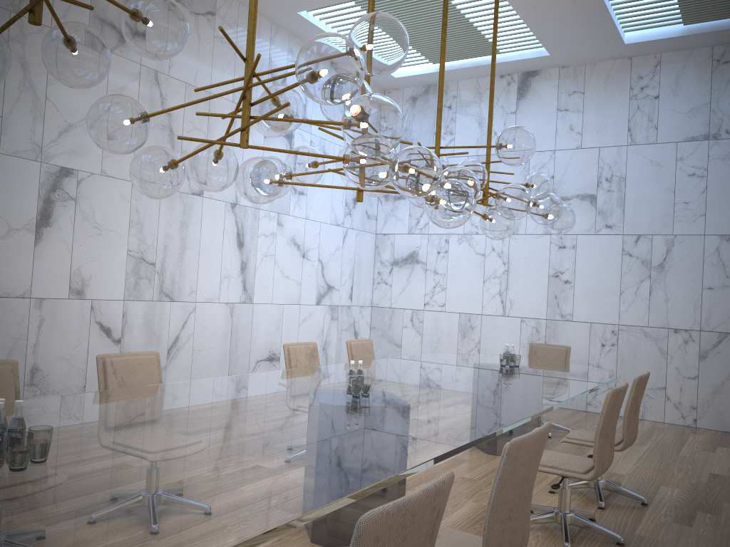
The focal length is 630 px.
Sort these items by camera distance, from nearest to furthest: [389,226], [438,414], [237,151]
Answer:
[438,414]
[237,151]
[389,226]

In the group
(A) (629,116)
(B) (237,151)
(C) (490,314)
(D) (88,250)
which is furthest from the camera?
(C) (490,314)

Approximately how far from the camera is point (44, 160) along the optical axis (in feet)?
19.1

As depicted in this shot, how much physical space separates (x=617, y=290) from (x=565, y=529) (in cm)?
550

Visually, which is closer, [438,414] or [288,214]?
[438,414]

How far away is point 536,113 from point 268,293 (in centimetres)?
481

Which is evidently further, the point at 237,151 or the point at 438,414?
the point at 237,151

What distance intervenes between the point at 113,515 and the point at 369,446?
1.19 metres

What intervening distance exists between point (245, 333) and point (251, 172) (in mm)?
4859

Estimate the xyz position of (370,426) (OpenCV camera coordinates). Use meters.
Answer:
(0.03, 0.75, 3.07)

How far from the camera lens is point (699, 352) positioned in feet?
26.9

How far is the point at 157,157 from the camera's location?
10.7 ft

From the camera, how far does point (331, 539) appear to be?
3666 millimetres

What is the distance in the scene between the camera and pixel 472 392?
14.5 ft

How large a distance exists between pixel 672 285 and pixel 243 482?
25.5 feet

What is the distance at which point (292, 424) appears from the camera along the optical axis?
3.01 m

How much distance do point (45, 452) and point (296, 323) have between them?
6.93 m

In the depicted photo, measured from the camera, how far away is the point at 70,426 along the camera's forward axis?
2.72m

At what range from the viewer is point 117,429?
2.72m

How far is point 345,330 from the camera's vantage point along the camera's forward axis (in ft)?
33.4

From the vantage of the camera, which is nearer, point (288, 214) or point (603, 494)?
point (603, 494)

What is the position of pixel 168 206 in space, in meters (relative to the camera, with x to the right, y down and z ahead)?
(-2.19, -0.75, 7.06)

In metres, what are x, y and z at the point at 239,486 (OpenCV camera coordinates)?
(-0.41, 0.69, 2.04)
